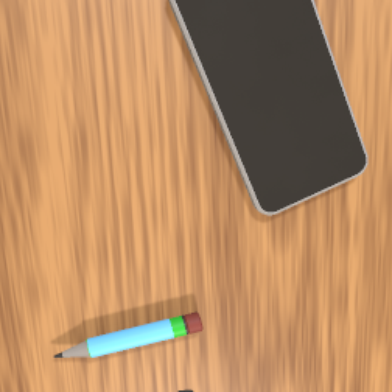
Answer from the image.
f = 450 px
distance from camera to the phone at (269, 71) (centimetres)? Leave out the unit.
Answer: 27.5
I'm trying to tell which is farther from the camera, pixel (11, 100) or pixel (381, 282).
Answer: pixel (381, 282)
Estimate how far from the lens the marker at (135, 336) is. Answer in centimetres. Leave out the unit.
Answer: 27.8
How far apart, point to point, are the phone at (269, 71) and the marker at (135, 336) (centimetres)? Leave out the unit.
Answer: 17.7
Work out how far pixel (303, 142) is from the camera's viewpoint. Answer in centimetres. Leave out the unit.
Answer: 28.5
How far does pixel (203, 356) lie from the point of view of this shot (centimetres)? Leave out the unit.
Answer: 30.1
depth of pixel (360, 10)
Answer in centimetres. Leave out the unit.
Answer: 28.9
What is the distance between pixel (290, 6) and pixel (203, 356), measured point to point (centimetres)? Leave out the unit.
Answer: 21.7
